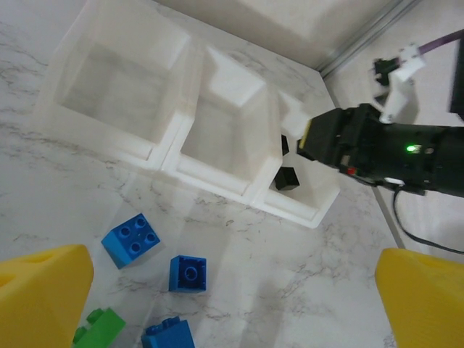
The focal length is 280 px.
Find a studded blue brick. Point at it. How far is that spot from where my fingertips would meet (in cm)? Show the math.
Where the fingertips would meet: pixel (233, 261), depth ≈ 9.5 cm
Studded blue brick: pixel (134, 237), depth ≈ 24.4 cm
Forward = object depth - fingertip depth = 24.4 - 9.5 = 14.9 cm
Right of the fingertips ≈ -8.4 cm
Down from the fingertips ≈ 2.6 cm
Total distance = √(forward² + right² + down²) = √(14.9² + (-8.4)² + 2.6²) = 17.3 cm
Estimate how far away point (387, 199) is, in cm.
65.4
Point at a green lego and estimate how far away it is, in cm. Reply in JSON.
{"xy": [106, 324], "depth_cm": 21.1}
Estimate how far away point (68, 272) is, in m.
0.08
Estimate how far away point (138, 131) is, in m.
0.34
